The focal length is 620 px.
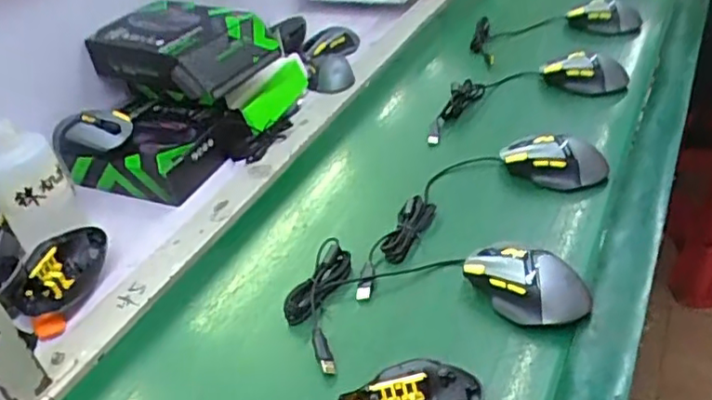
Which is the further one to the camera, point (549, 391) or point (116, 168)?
point (116, 168)

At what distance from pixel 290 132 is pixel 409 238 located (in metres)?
0.28

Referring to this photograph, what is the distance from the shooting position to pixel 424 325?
615mm

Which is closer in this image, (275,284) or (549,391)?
(549,391)

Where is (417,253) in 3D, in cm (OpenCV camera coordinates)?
(6.4, 5.6, 64.8)

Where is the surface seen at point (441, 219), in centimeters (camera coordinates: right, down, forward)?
(9.6, 2.1, 69.3)

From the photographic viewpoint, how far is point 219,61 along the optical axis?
80.1cm

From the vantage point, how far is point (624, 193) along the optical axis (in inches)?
26.90

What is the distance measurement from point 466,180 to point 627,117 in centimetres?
24.7

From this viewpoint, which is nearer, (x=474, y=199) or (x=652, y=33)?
(x=474, y=199)

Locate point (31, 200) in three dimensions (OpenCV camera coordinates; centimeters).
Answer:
(-33.8, 0.0, 64.6)

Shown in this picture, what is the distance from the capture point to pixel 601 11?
1.03 metres

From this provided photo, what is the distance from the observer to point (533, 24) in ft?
3.40

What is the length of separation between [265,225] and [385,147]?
0.31 m

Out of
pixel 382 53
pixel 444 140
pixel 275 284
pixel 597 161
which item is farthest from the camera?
pixel 382 53

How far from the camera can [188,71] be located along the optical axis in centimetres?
76.8

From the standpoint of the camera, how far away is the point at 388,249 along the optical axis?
0.65m

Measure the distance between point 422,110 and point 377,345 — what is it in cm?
57.4

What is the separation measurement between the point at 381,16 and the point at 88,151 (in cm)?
66.7

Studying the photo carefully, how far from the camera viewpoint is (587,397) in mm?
486

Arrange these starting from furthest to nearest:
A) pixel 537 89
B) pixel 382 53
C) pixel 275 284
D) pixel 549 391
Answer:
pixel 382 53 > pixel 537 89 > pixel 275 284 > pixel 549 391

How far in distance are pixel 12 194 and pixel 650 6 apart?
44.06 inches

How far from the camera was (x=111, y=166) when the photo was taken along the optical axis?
0.75 m
